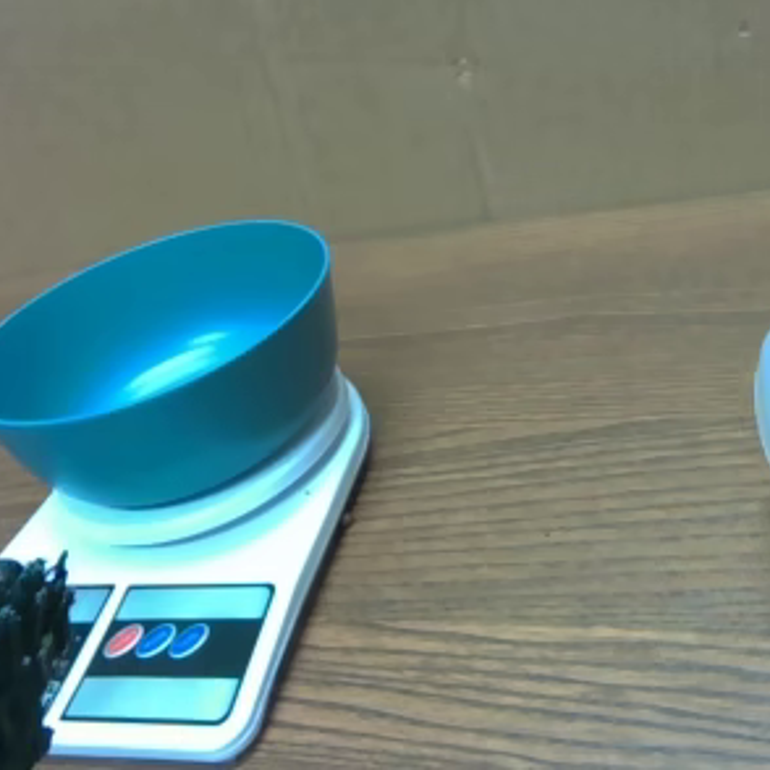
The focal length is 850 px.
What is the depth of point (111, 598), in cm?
33.9
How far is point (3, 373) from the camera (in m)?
0.384
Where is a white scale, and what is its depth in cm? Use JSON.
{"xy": [192, 574], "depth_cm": 33.9}
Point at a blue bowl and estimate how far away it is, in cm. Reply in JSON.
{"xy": [129, 360], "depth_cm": 44.1}
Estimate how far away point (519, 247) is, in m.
0.596
